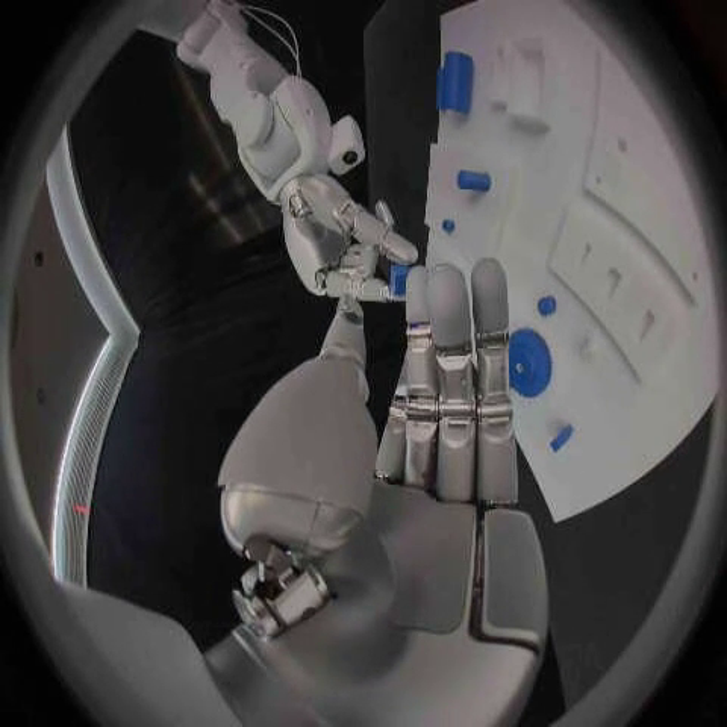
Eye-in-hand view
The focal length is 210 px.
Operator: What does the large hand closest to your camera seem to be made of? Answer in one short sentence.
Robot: It seems to be made of grey plastic or coated panels with shiny metal joints.
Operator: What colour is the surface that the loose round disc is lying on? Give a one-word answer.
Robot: White
Operator: I want to know how far the disc seen at (532, 365) is from the camera. Answer in inches. Digits only.
Robot: 6.7
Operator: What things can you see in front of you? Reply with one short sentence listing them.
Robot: I can see two robotic hands, a robotic arm, several blue pieces including a round disc, and a white board with raised and recessed shapes.
